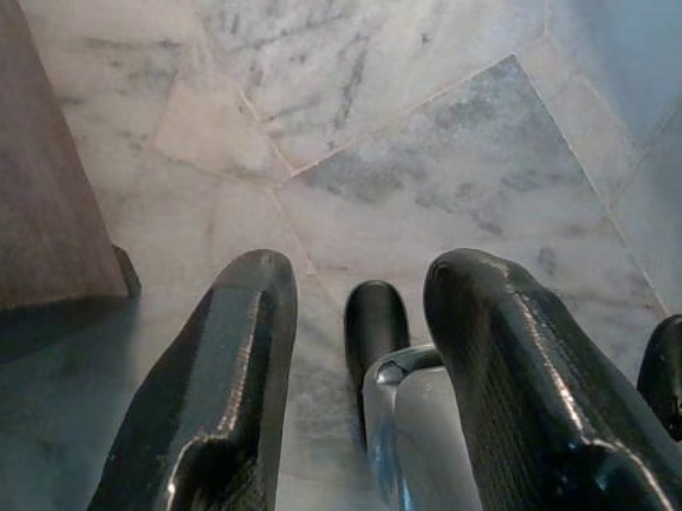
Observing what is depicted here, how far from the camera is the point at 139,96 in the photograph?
0.656 metres

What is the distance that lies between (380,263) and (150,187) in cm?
28.4

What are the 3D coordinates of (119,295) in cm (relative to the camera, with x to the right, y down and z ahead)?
(-20.4, 3.7, 51.8)

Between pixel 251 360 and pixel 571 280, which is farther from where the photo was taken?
pixel 571 280

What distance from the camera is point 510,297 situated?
7.7 centimetres

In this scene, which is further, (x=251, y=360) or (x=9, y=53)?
(x=9, y=53)

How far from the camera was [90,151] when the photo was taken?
0.658 m

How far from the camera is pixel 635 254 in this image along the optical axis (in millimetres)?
642

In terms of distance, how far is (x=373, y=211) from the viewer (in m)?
0.650

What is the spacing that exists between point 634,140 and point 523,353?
2.185 feet

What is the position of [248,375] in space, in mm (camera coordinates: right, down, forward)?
(-11, 14, 65)

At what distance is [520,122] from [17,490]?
28.64 inches

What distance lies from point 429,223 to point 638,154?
24.9cm

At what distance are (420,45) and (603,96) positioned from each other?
0.709 ft

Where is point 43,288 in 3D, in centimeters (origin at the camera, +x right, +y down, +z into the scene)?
(-18.0, 2.0, 33.7)

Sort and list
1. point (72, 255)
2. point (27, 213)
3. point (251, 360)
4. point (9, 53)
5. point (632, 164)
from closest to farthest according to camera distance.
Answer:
1. point (251, 360)
2. point (27, 213)
3. point (72, 255)
4. point (9, 53)
5. point (632, 164)

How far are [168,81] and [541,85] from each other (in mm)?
434

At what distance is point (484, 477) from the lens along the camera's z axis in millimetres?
80

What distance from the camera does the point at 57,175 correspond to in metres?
0.434

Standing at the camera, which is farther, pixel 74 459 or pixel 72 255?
pixel 74 459

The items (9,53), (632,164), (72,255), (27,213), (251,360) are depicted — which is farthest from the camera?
(632,164)

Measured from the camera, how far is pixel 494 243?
646mm

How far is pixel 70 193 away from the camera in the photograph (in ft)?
1.482
